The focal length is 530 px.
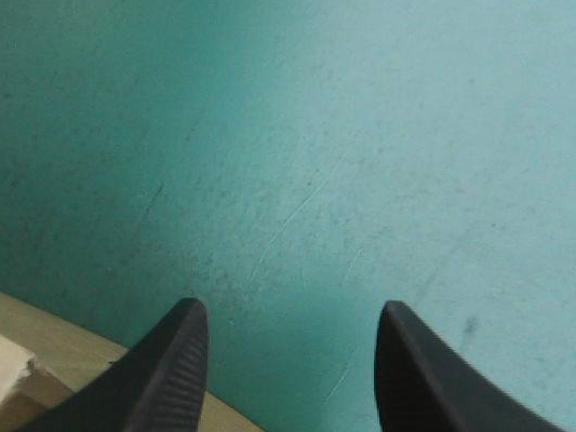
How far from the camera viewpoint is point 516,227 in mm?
311

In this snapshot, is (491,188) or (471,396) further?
(491,188)

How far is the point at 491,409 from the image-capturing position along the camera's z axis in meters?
0.079

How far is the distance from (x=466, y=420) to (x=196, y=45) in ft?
1.026

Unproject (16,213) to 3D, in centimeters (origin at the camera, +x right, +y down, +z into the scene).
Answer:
(-16.4, -0.2, 32.5)

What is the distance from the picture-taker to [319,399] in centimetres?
30.0

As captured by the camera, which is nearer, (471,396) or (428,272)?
(471,396)

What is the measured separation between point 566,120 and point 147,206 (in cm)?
25.8

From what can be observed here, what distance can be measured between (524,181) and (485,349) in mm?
100

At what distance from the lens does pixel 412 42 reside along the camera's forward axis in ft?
1.109

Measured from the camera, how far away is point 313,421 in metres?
0.298

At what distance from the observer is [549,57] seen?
0.332m

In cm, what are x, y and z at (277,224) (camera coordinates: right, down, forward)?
(-0.6, 0.5, 31.8)

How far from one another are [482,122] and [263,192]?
14.0cm

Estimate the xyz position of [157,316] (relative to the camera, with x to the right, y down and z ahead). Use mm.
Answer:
(-76, 58, 311)

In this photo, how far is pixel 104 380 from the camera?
8.5 cm

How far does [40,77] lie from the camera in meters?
0.343

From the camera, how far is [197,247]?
31.7cm

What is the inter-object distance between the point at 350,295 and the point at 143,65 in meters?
0.195

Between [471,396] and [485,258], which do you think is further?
[485,258]
